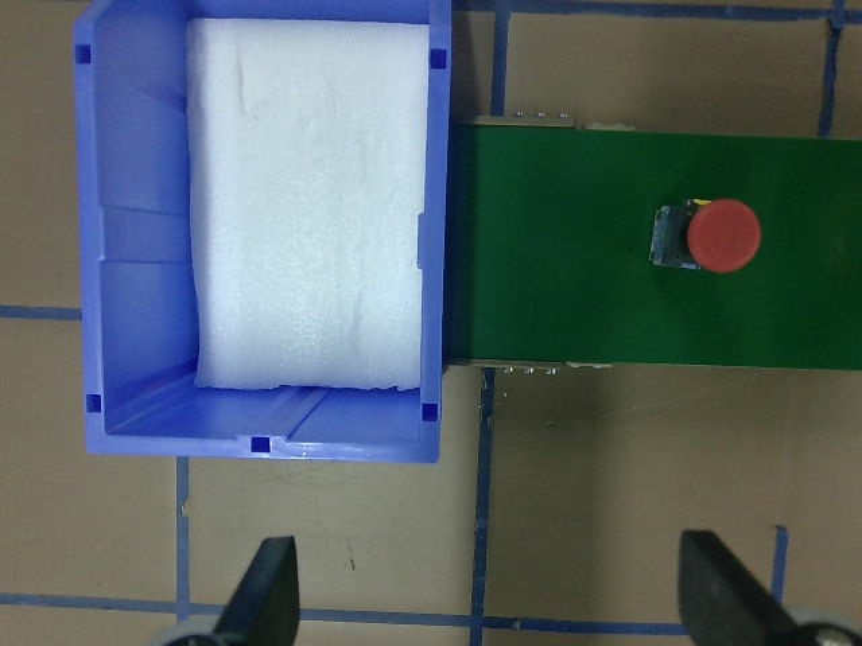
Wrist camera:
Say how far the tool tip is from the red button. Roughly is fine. 0.25 meters
